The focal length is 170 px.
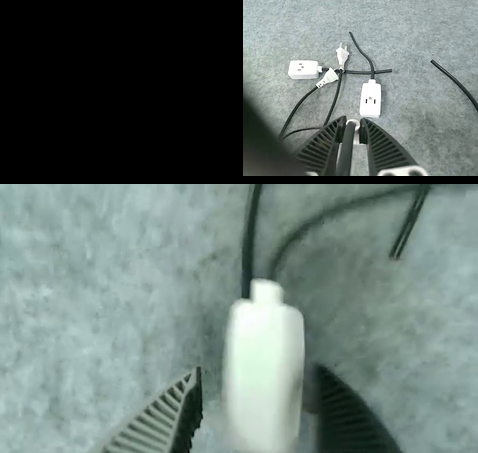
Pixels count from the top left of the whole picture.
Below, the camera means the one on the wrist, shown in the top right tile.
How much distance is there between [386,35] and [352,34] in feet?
0.22

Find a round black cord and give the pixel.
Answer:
[347, 144]

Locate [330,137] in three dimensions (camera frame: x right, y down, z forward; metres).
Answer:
(-0.020, 0.030, 0.100)

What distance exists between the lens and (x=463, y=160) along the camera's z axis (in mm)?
205

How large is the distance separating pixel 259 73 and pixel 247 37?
0.13m

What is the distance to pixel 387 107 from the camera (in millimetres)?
251

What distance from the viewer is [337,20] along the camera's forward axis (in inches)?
13.91

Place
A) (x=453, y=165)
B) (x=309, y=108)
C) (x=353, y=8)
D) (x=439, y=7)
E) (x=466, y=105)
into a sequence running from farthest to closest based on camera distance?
(x=353, y=8) > (x=439, y=7) > (x=309, y=108) > (x=466, y=105) > (x=453, y=165)

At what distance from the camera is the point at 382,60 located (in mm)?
290

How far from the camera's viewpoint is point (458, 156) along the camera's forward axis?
20.7 cm

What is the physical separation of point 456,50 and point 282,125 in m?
0.31

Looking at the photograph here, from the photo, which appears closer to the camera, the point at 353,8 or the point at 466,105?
the point at 466,105

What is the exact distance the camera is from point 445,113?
0.760 feet

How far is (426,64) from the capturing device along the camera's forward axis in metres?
0.27

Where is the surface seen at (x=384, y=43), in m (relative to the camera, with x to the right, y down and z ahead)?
(0.038, -0.082, 0.305)

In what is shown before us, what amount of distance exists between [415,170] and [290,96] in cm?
26.6

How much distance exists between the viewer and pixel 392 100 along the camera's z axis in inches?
10.00

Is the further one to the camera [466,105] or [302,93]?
[302,93]
